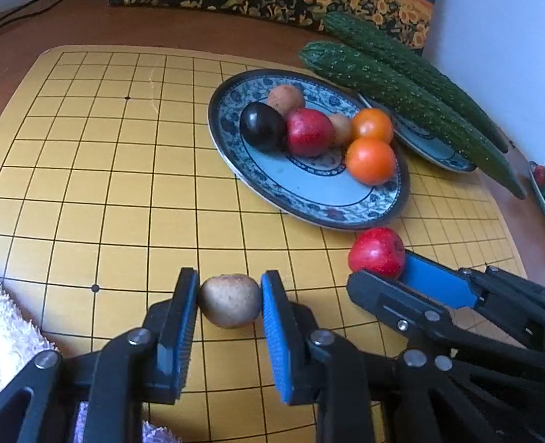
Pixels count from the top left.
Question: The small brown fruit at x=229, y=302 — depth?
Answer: Roughly 10.8 centimetres.

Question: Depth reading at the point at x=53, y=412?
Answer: Roughly 4.6 centimetres.

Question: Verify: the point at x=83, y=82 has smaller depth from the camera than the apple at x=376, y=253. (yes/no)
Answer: No.

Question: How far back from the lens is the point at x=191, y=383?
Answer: Roughly 11.0 centimetres.

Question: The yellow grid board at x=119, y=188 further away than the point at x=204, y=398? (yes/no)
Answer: Yes.

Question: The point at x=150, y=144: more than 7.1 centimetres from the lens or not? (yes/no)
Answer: Yes.

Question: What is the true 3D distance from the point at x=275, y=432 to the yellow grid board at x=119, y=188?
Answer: Roughly 14.0 centimetres.

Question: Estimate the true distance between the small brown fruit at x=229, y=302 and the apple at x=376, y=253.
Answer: Roughly 7.7 centimetres.

